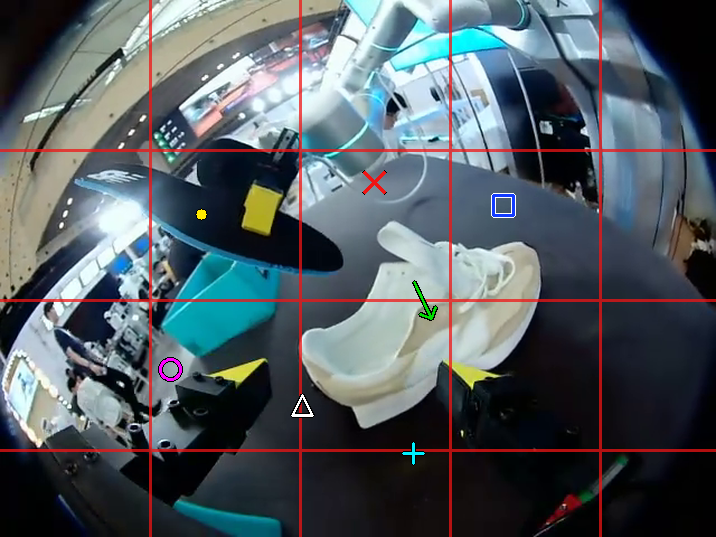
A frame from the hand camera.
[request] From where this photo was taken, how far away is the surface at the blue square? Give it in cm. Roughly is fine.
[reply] 39 centimeters
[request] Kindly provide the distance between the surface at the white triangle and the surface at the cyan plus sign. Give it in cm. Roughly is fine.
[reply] 17 centimeters
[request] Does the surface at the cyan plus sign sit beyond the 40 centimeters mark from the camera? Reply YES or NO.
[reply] NO
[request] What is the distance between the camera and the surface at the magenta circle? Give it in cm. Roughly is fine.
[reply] 234 centimeters
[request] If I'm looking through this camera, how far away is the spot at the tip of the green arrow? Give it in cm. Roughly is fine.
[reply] 17 centimeters
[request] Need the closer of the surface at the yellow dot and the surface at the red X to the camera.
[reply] the surface at the yellow dot
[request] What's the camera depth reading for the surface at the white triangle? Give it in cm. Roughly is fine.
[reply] 28 centimeters
